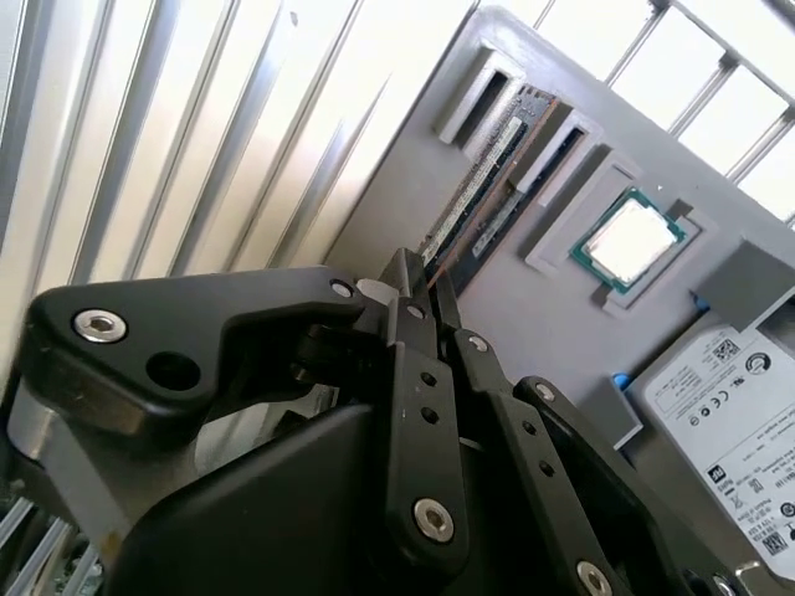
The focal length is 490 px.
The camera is 8.3 inches above the tabletop.
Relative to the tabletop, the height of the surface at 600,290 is 0.0 inches.
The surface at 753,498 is 3.3 inches above the tabletop.
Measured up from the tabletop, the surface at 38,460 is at 6.4 inches.
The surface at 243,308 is 5.4 inches above the tabletop.
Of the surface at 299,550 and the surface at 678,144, the surface at 299,550 is higher.
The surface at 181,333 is 5.9 inches above the tabletop.
